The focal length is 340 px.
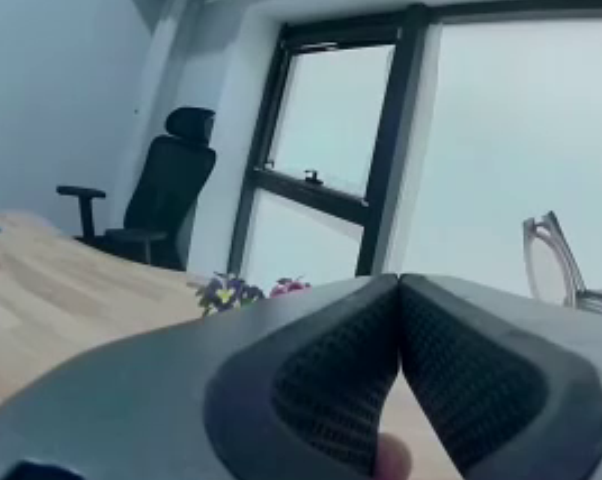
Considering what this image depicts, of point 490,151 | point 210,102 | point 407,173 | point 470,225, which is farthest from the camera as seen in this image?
point 210,102

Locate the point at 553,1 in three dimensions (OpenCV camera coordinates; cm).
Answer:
(85.1, -77.0, 73.7)

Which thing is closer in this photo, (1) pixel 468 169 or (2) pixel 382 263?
(1) pixel 468 169

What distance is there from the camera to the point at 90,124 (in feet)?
7.347

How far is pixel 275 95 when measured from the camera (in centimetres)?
180.3

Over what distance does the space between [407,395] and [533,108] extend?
0.982 m

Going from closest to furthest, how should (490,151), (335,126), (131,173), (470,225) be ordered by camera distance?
(490,151)
(470,225)
(335,126)
(131,173)

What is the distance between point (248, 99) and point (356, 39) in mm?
704

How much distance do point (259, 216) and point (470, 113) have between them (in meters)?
1.288

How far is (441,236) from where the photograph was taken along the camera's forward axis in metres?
1.236

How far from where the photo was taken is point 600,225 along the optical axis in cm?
82.4

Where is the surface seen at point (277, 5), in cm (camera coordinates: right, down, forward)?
(-17.6, -114.7, 145.1)

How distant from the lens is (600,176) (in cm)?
79.8

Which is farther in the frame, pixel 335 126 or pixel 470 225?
pixel 335 126

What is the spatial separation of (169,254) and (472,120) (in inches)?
56.17

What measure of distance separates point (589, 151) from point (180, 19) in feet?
7.893

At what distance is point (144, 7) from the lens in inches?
82.44

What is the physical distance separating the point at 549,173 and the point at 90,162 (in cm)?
273.8

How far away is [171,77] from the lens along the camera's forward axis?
6.934 ft

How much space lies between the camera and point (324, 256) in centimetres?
162.8

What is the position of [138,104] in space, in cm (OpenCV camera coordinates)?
(-108.2, -79.1, 205.3)

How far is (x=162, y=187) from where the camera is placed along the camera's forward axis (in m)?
1.695

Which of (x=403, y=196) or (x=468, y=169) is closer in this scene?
(x=468, y=169)
